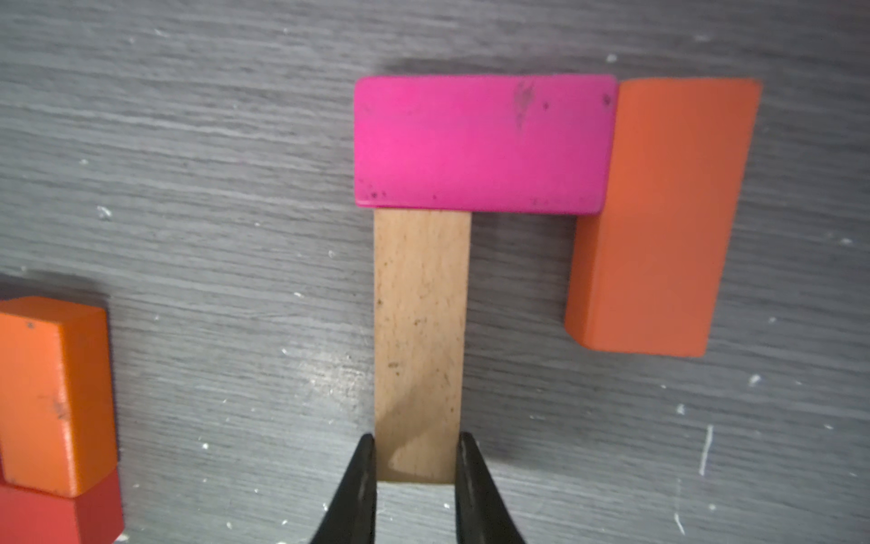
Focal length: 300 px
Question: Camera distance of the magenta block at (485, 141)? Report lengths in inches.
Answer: 2.7

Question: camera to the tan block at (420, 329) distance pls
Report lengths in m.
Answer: 0.077

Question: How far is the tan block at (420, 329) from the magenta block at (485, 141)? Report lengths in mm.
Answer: 45

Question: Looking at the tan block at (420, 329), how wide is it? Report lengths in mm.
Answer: 23

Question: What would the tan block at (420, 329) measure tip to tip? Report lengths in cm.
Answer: 6.9

